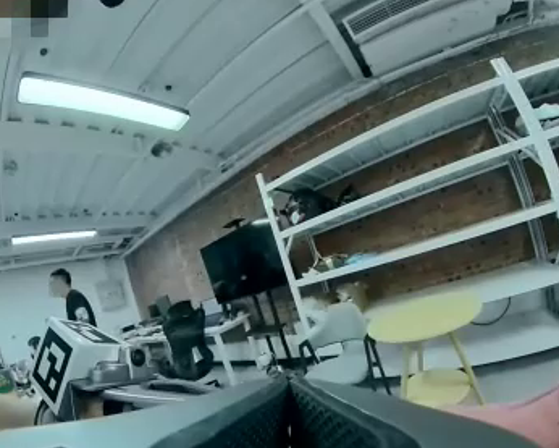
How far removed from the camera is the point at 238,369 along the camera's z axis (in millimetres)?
2910

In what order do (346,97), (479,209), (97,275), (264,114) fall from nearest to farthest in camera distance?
(479,209), (346,97), (264,114), (97,275)

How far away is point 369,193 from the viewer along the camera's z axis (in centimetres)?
221.0

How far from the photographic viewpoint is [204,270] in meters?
3.470

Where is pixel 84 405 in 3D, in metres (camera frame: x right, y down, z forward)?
(-0.155, 0.133, 0.130)

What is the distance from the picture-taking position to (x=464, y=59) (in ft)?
5.621

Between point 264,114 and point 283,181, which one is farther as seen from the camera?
point 264,114

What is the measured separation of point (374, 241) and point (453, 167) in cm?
103.8

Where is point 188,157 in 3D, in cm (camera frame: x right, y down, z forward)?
(-108.0, -80.2, 284.5)

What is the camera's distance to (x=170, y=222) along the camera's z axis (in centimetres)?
393.6

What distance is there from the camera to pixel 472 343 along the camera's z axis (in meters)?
1.364

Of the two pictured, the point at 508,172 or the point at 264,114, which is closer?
the point at 508,172

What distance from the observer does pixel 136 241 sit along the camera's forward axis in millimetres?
4385

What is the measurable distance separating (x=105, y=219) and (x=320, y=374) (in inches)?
156.74

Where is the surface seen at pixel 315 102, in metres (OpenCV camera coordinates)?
(0.355, -1.239, 2.398)

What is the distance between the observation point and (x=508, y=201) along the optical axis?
5.103 ft

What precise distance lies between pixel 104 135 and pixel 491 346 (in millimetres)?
3631

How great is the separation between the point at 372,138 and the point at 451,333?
51.51 inches

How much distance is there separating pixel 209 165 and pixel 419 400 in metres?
3.138

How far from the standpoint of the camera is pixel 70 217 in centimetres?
313.3

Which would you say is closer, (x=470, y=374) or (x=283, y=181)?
(x=470, y=374)

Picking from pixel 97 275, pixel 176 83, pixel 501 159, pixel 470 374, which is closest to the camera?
pixel 470 374

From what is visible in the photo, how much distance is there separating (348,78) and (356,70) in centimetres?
31.0
